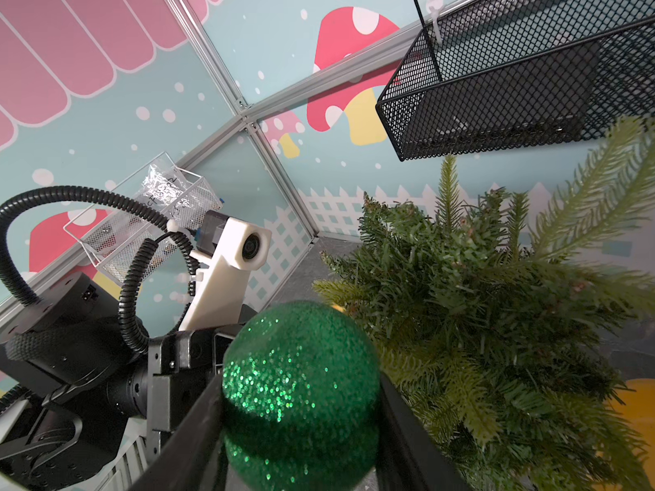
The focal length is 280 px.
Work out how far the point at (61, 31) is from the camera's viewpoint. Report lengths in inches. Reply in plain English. Measured from the camera, the point at (61, 31) is 18.9 in away.
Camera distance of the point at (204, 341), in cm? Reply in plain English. Measured from the camera, the point at (204, 341) is 16.2 cm away.
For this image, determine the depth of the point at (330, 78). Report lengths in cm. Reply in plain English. From the viewpoint of this photo, the point at (330, 78) is 51.1 cm away.
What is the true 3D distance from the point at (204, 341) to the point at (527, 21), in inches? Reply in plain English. As the crow flies, the point at (204, 341) to the point at (527, 21) is 17.8 in.
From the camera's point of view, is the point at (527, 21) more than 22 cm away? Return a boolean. true
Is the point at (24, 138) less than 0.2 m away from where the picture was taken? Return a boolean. false
